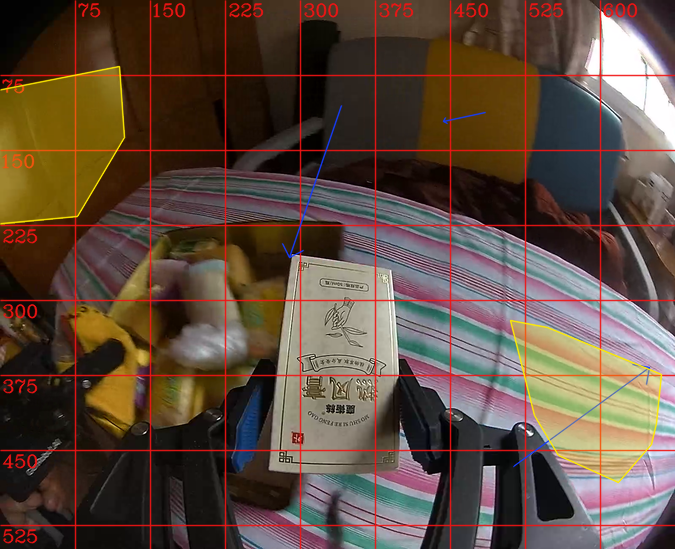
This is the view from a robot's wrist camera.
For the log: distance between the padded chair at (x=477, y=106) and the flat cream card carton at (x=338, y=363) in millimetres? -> 876 millimetres.
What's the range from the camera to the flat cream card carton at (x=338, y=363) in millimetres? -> 100 millimetres.
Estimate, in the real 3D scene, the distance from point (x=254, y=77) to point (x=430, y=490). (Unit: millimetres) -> 1563 millimetres.
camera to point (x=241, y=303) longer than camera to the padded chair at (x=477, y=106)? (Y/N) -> N.
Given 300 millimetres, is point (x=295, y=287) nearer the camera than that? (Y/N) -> Y.
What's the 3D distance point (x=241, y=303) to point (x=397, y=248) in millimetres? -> 202 millimetres.
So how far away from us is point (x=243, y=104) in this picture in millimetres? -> 975 millimetres.
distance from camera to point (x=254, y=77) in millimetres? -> 933 millimetres.
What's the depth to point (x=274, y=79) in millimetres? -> 993 millimetres.
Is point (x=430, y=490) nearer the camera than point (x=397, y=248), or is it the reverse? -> Point (x=430, y=490).
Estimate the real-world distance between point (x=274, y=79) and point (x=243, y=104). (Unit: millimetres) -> 238 millimetres.
